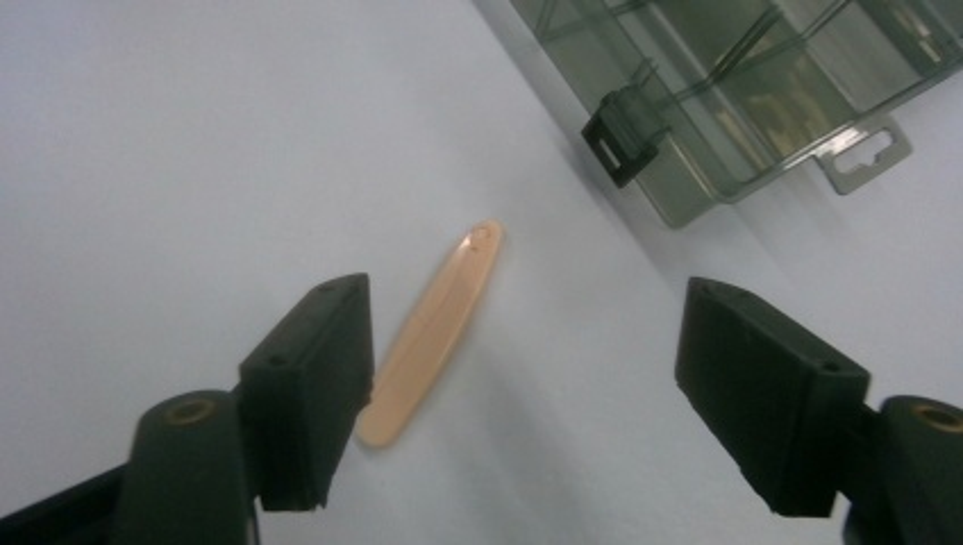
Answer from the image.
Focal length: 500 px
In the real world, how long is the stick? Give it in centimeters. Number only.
8.5

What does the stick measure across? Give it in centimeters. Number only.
1.8

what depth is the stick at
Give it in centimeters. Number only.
16.0

